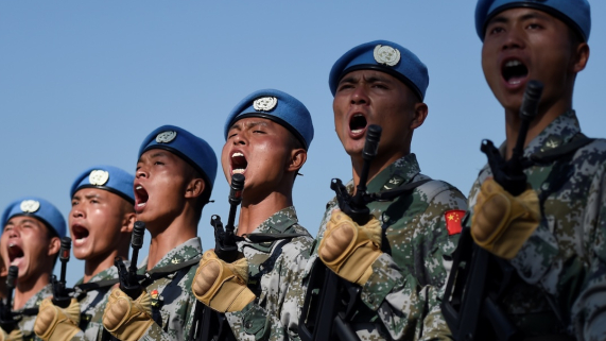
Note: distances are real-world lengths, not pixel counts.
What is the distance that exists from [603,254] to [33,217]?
8272 mm

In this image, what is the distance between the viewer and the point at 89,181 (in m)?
10.4

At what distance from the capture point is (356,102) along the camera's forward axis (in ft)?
21.6

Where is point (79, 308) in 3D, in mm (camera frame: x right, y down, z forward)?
(-2040, 1257, 9557)

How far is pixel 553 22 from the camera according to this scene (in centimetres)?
541

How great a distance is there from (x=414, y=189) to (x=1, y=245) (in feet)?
22.7

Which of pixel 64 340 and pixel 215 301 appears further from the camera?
pixel 64 340

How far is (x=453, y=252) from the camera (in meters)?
5.41

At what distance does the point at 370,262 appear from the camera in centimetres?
558

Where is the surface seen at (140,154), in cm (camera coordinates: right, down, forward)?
(-144, -14, 934)

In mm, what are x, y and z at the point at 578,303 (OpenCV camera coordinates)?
(1170, 563, 4535)

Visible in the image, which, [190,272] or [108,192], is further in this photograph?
[108,192]

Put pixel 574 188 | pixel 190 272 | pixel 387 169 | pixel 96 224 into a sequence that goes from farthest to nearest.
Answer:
pixel 96 224 → pixel 190 272 → pixel 387 169 → pixel 574 188

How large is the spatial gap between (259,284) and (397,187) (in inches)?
59.6

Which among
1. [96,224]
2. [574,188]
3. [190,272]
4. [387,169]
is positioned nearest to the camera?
[574,188]

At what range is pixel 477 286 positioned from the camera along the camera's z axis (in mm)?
4864

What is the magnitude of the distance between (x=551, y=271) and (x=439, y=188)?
4.82 ft

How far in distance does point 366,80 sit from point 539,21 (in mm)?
1485

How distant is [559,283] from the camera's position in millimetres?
4659

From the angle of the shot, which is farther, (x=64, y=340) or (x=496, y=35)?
(x=64, y=340)

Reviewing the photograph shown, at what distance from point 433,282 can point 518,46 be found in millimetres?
1315

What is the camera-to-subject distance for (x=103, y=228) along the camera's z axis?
404 inches

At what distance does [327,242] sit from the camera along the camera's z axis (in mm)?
5594
